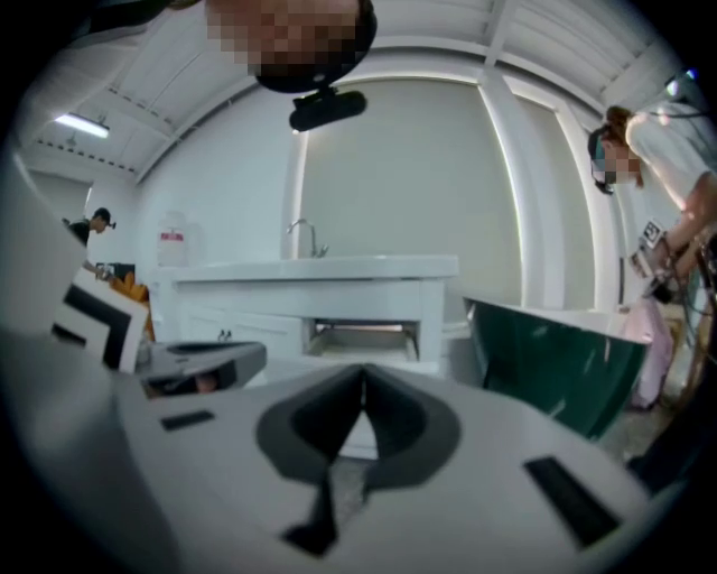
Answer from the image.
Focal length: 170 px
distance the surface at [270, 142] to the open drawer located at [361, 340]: 1.455 meters
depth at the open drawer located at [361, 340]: 0.457 meters
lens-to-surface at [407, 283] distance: 0.366 meters
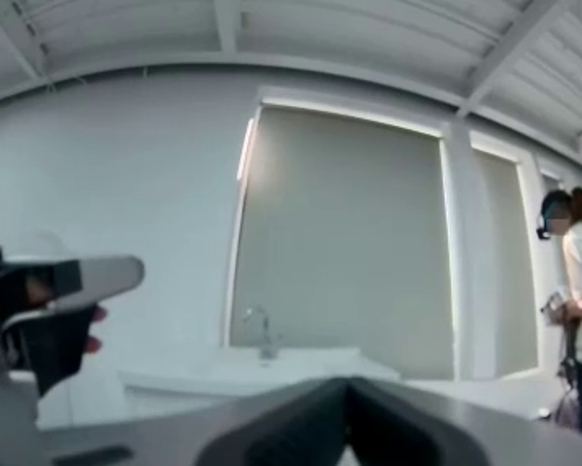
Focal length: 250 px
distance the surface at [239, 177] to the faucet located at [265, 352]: 1.035 meters
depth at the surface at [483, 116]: 1.764 meters
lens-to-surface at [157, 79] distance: 1.832 meters
